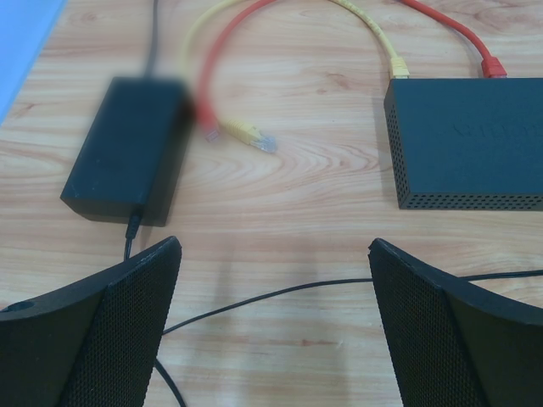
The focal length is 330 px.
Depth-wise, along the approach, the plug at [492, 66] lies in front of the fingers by 17.5 cm.
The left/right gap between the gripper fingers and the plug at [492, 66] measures 17.3 cm to the right.
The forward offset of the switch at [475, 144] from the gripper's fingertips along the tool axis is 9.1 cm.
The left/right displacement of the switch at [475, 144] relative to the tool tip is 13.2 cm to the right.
